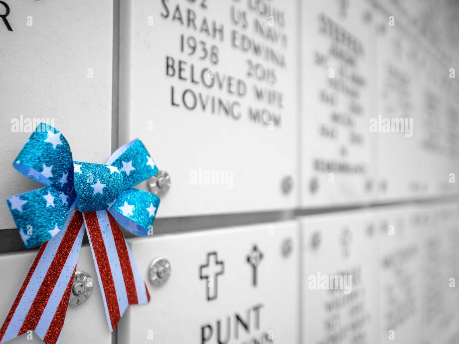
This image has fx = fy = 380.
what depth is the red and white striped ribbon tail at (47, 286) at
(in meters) About 0.320 m
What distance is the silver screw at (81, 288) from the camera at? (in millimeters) About 345 mm
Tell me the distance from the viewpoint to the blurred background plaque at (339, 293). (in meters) About 0.704 m
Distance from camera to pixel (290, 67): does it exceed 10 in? Yes
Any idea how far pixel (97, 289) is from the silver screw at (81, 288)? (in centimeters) About 2.1 cm
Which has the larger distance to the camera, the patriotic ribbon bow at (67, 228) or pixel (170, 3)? Pixel (170, 3)
